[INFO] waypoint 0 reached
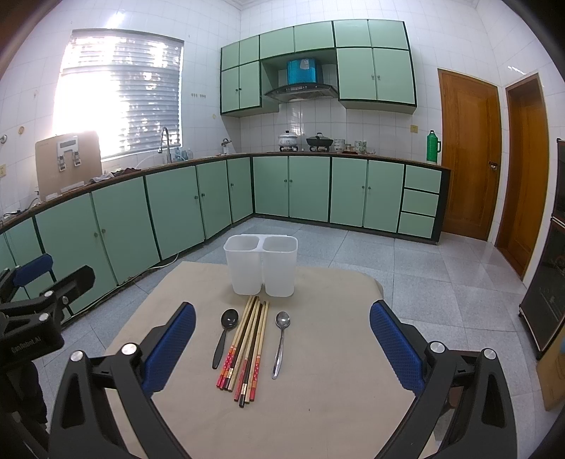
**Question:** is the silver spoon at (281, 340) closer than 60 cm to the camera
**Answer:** yes

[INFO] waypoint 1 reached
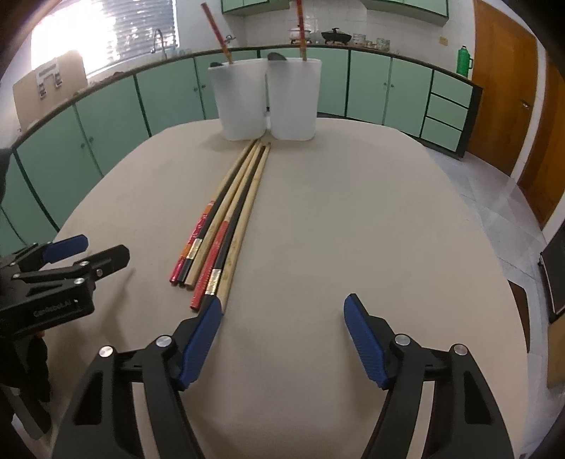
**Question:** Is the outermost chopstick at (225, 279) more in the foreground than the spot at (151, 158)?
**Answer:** yes

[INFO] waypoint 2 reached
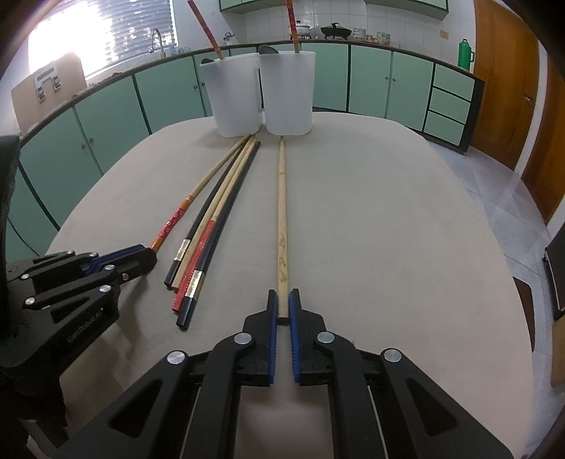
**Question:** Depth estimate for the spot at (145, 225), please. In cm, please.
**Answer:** Roughly 17.8 cm from the viewpoint.

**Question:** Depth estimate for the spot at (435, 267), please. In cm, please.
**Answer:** It's roughly 12.9 cm from the lens.

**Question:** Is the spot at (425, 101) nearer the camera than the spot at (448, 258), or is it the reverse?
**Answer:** Going with the spot at (448, 258).

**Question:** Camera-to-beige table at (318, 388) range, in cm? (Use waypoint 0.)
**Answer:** Looks like 26.3 cm.

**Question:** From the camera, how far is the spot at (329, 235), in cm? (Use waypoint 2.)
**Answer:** 15.4 cm.

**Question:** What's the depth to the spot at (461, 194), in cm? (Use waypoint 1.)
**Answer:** About 105.0 cm.

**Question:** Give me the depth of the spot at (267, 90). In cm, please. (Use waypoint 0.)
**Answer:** The depth is 218.8 cm.

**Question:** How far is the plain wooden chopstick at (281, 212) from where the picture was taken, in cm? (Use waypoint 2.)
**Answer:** Looks like 17.0 cm.

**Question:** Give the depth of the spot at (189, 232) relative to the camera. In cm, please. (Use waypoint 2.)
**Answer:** 16.7 cm.

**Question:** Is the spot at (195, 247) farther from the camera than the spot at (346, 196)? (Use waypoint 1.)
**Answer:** no

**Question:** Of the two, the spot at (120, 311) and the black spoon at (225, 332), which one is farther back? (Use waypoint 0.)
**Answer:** The spot at (120, 311) is deeper.

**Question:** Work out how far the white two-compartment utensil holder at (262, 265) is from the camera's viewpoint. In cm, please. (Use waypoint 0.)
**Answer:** Looks like 44.9 cm.

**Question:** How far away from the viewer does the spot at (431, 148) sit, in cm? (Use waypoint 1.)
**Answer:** The spot at (431, 148) sits about 149.2 cm away.

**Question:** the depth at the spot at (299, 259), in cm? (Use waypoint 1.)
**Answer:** The camera is 15.2 cm from the spot at (299, 259).

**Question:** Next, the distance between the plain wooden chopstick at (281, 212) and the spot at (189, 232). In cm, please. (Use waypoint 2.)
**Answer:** Best guess: 7.7 cm.

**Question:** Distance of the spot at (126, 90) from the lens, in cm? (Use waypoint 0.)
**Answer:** Close to 123.5 cm.

